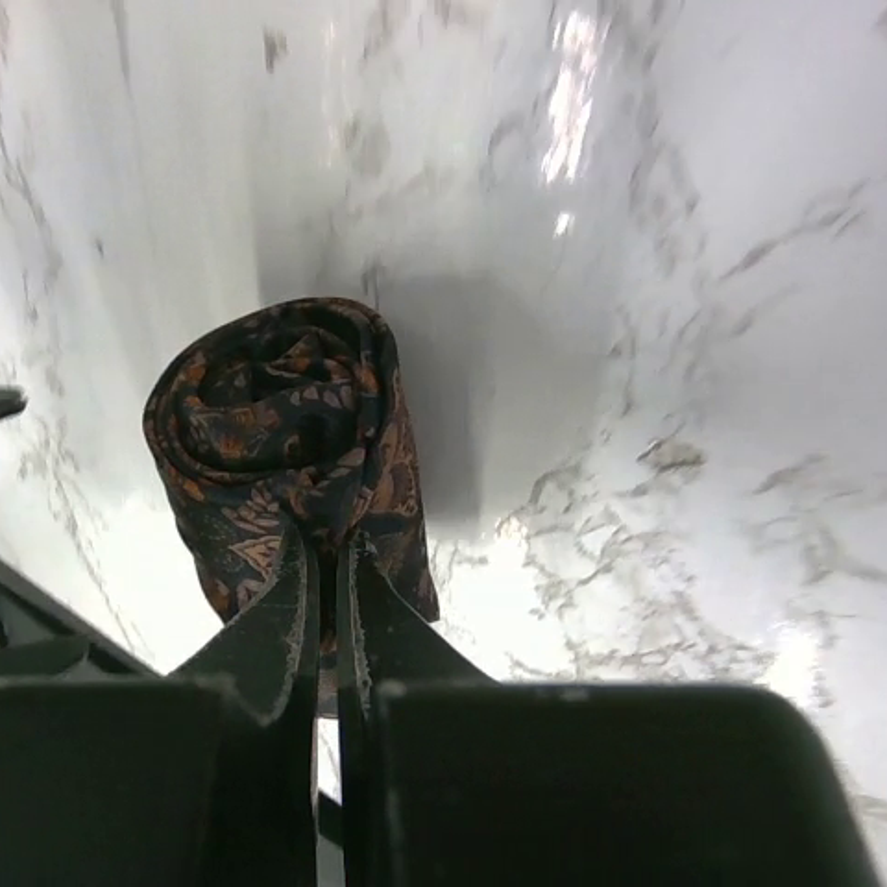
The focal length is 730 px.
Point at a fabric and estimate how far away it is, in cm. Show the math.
Pixel: (278, 420)
Opposite edges: (168, 488), (414, 453)
Apparent size = √((414 − 168)² + (488 − 453)²) = 248 px
True size ≈ 5.0 cm
Distance from the camera = focal length × true size ÷ apparent size = 730 × 5.0 ÷ 248 = 14.7 cm
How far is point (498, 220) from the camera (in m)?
0.153
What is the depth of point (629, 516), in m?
0.166
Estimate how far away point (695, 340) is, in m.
0.139
